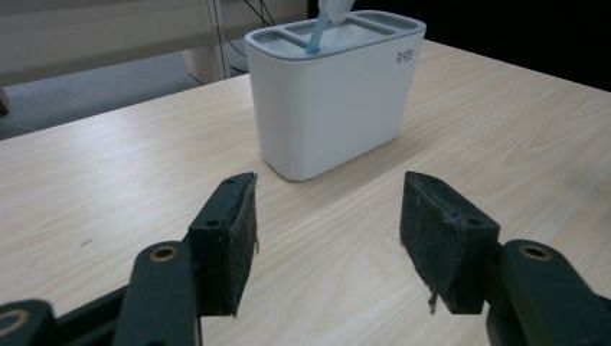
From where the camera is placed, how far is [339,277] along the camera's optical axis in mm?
205

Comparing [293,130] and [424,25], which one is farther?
[424,25]

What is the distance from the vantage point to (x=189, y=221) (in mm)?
241

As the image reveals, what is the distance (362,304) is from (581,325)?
0.508ft

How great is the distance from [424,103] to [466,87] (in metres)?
0.089

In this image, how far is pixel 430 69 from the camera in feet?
1.596

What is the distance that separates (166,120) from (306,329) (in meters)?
0.285

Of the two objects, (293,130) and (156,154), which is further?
(156,154)

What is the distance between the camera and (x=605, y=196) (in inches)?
10.61

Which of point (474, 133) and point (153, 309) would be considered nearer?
point (153, 309)

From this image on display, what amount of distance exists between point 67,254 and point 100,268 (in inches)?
1.20

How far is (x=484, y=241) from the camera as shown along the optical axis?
0.069m

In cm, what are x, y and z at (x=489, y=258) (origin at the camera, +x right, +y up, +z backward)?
(4.2, -1.9, -7.1)

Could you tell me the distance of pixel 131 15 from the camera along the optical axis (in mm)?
1257

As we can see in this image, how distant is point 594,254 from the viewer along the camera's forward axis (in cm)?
22.3

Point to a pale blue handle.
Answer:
(319,32)

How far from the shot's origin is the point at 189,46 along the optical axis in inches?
57.97

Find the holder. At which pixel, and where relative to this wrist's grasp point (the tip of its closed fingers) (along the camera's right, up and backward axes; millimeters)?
(333,90), offset (11, 68, -116)

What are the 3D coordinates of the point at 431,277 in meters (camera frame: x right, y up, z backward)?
(0.034, -0.028, -0.083)
